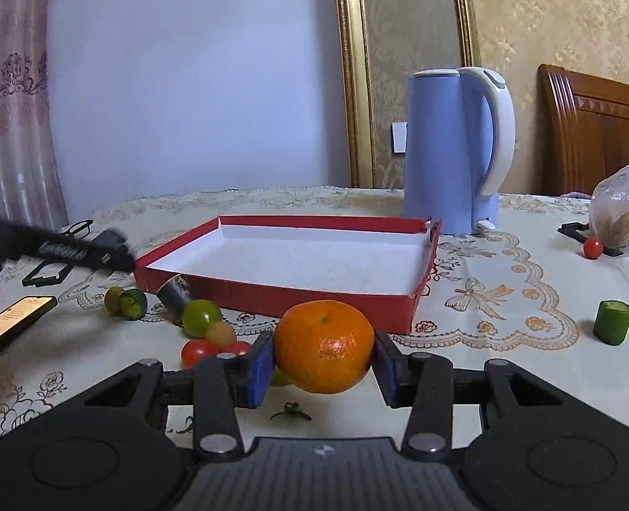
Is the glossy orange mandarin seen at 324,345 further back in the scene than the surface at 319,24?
No
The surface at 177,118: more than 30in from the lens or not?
Yes
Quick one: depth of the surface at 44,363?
0.253m
